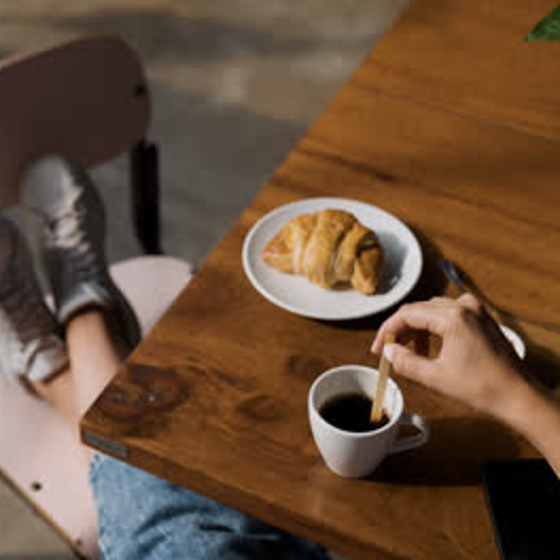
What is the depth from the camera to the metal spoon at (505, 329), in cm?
102.4
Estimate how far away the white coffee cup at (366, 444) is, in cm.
87.2
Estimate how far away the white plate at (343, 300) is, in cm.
105.9
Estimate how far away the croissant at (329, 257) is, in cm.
102.6
